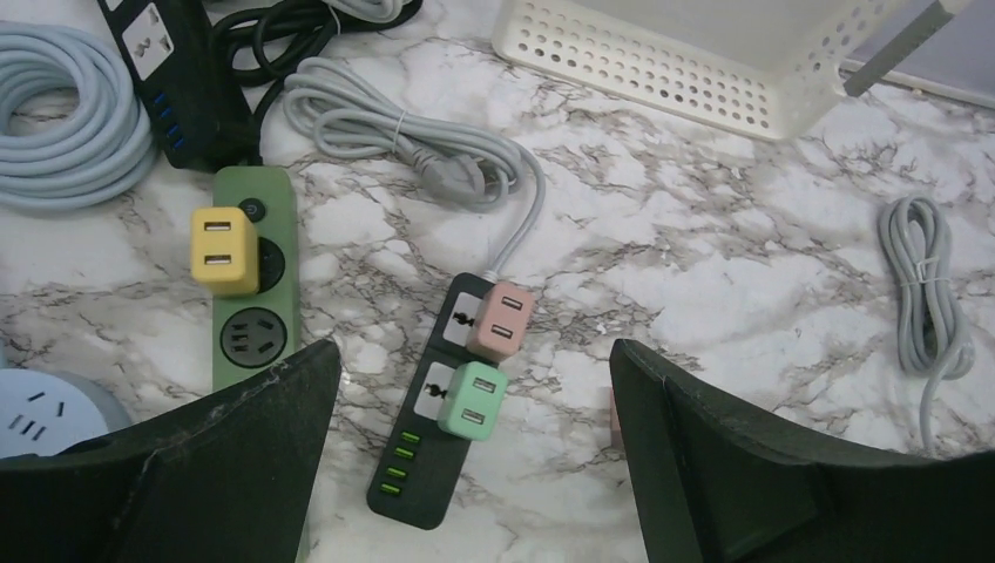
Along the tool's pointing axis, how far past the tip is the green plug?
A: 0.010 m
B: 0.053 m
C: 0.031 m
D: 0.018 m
B
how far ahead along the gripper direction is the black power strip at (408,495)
0.017 m
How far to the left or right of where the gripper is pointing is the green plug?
0.008 m to the left
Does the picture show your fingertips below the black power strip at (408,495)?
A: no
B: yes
A
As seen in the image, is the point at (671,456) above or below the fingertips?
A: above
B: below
B
